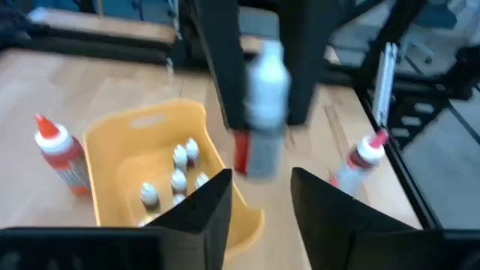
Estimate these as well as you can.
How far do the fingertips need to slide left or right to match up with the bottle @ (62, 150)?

left 19 centimetres

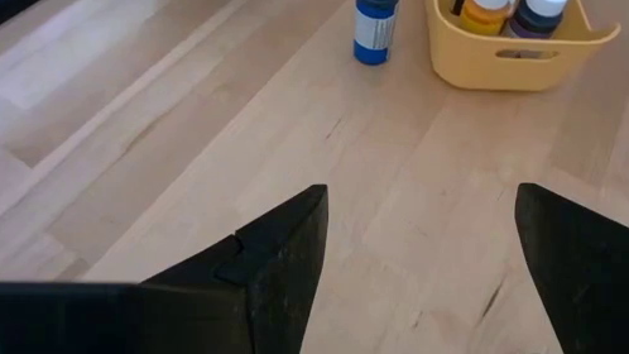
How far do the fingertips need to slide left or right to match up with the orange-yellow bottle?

right 8 centimetres

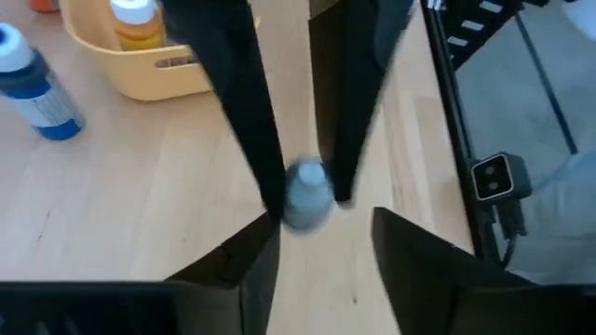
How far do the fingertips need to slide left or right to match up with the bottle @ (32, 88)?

left 19 centimetres

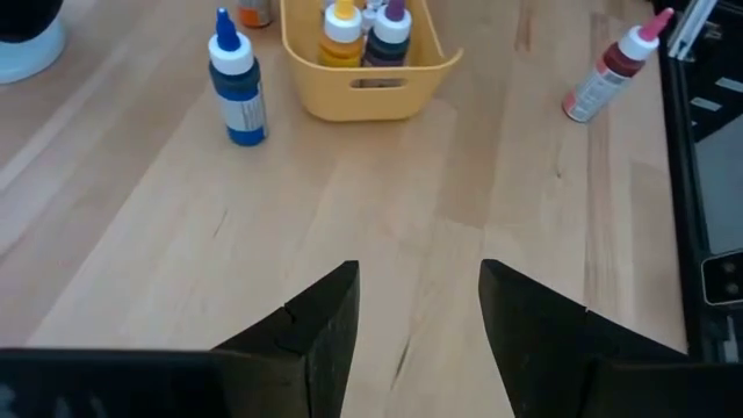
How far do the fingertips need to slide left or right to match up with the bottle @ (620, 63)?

right 21 centimetres

